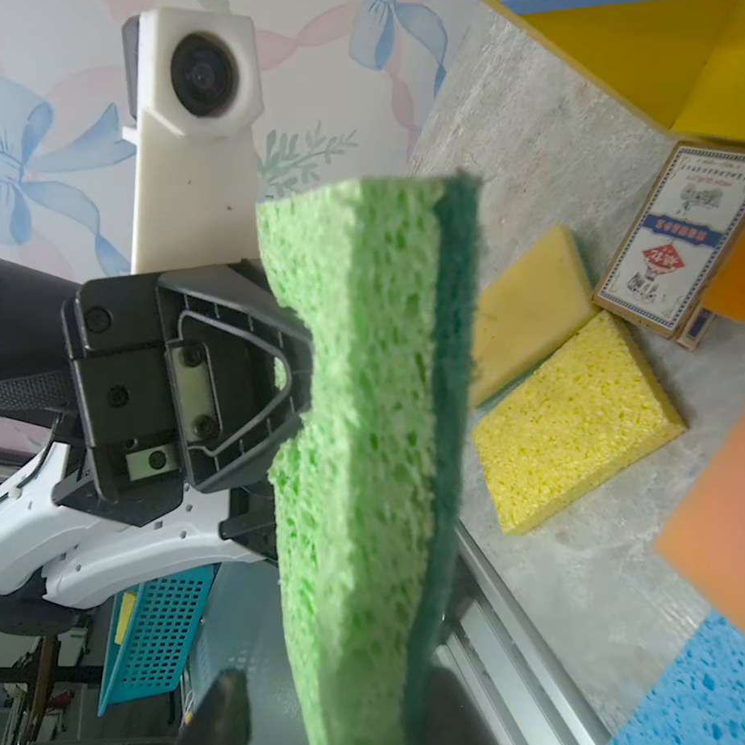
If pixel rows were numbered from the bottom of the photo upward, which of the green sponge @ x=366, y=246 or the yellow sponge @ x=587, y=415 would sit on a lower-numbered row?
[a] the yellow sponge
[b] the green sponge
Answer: a
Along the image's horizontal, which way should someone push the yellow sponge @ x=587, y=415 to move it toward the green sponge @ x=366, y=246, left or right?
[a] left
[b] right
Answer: a
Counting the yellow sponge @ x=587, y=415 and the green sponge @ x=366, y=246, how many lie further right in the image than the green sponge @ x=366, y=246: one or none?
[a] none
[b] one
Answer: b
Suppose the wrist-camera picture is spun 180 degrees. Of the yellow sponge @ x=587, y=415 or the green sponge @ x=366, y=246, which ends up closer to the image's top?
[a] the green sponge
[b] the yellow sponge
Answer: b
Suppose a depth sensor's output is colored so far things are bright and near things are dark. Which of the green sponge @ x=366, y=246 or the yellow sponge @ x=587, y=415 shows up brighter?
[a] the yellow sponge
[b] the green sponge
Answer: a
